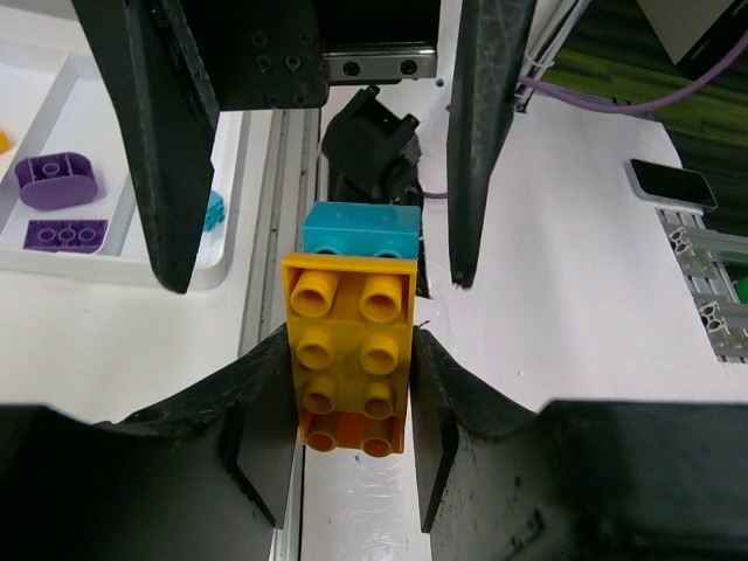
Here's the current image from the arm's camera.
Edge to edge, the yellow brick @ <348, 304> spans 0.031m.
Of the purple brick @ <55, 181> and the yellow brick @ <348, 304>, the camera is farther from the purple brick.
